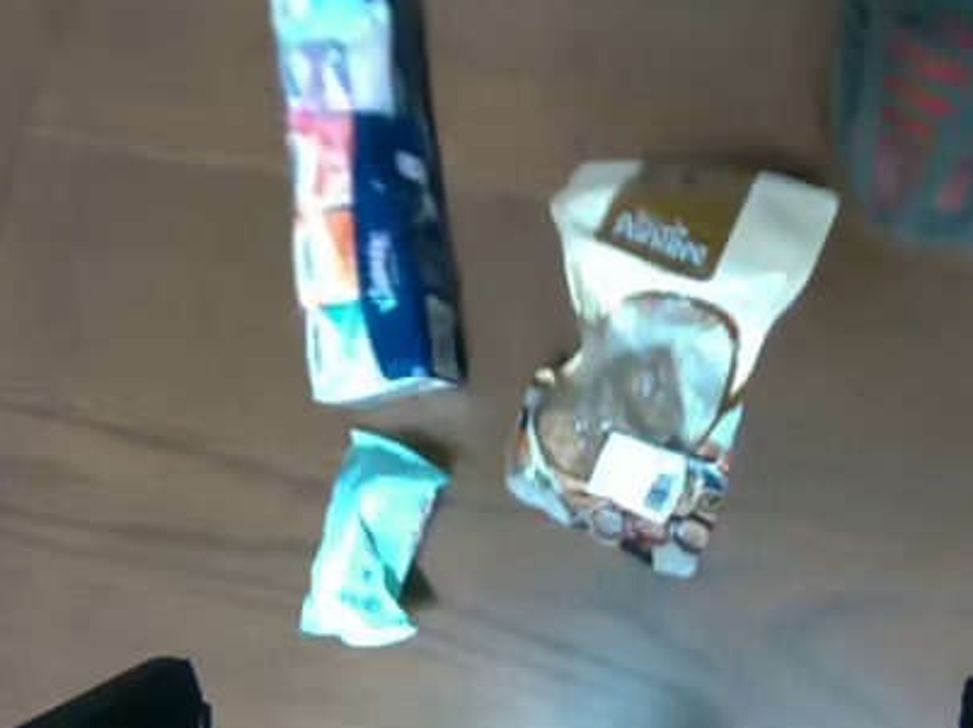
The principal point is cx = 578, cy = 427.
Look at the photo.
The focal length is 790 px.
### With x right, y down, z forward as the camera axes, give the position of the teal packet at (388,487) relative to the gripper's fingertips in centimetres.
(-10.5, 0.0, 33.9)

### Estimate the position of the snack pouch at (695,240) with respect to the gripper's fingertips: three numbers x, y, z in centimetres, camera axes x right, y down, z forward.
(6.1, -13.1, 31.5)

